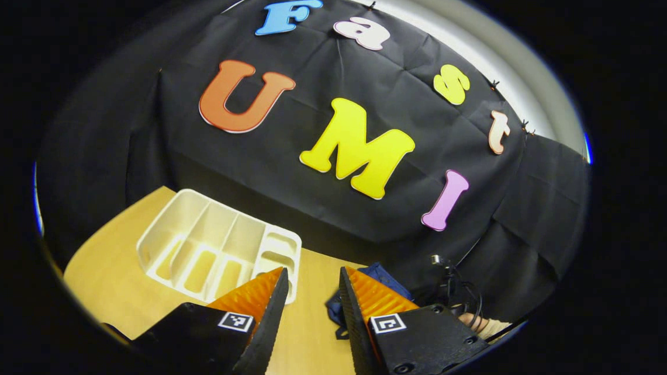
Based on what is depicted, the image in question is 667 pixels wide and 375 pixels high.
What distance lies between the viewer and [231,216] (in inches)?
16.11

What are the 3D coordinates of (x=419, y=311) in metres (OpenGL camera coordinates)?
(0.044, -0.068, -0.064)

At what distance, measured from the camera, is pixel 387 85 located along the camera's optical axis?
1.859ft

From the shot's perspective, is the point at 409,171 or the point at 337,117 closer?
the point at 337,117

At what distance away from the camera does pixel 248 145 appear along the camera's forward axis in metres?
0.54

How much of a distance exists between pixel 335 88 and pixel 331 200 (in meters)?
0.45

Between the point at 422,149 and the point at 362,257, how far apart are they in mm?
572

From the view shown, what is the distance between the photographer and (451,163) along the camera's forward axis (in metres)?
0.68

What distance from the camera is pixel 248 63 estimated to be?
1.484ft

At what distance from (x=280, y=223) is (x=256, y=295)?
1.915ft

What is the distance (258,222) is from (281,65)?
22.96 inches

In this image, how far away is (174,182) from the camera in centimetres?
53.2

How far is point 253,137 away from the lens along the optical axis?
539 mm

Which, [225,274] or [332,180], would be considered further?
[332,180]

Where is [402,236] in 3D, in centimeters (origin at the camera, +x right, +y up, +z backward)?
(31.0, -24.3, -75.7)

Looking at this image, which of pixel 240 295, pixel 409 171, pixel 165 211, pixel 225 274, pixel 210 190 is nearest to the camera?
pixel 240 295

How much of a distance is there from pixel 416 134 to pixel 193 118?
824 millimetres

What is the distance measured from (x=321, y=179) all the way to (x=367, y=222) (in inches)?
10.50

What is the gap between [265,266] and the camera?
1.168ft

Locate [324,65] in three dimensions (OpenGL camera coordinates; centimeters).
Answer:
(-2.3, 48.4, -51.3)

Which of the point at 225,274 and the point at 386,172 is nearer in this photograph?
the point at 225,274

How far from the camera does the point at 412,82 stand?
0.57 meters

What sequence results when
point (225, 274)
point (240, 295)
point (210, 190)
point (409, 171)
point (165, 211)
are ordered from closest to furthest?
point (240, 295), point (165, 211), point (225, 274), point (210, 190), point (409, 171)
